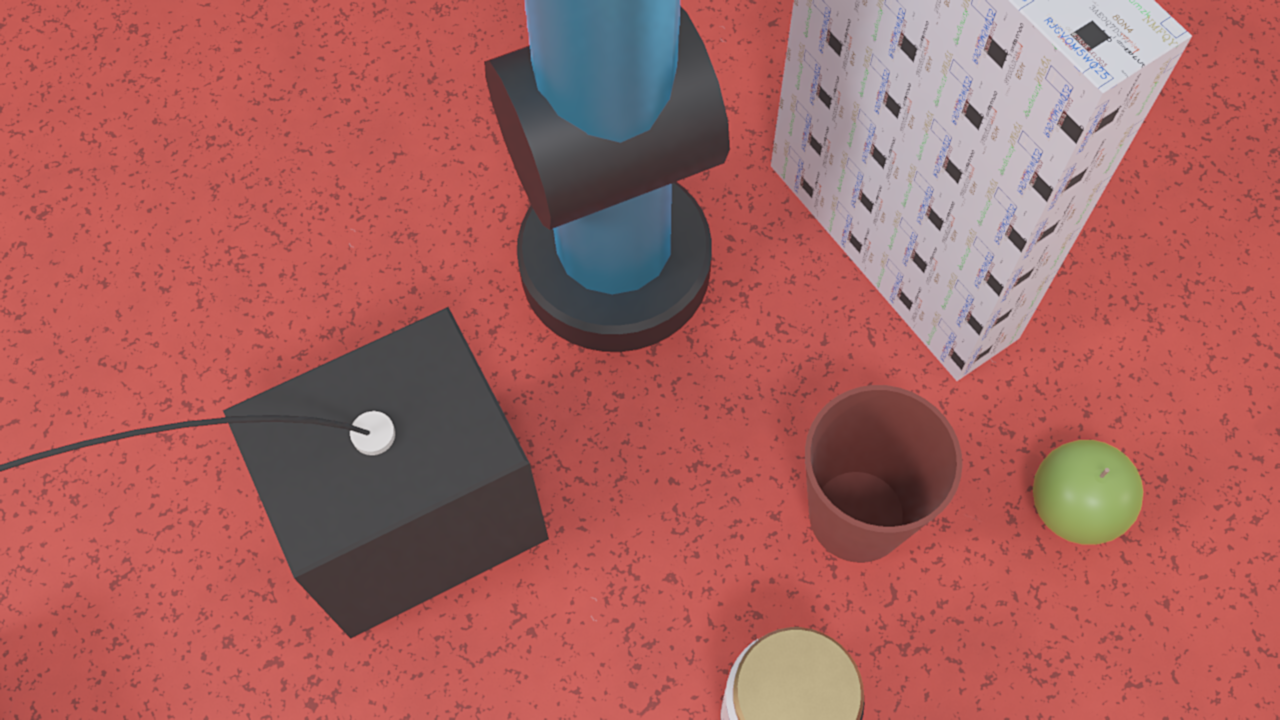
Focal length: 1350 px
> Check which of the cup at (878, 470) and the box at (964, 144) is farther from the camera. Return JSON.
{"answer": "cup"}
> I'd like to know which is nearer the camera: the spot at pixel (964, 81) or the spot at pixel (559, 372). Return JSON.
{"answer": "spot at pixel (964, 81)"}
> i need the depth for the spot at pixel (828, 429)
Report lengths in mm. Return JSON.
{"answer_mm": 757}
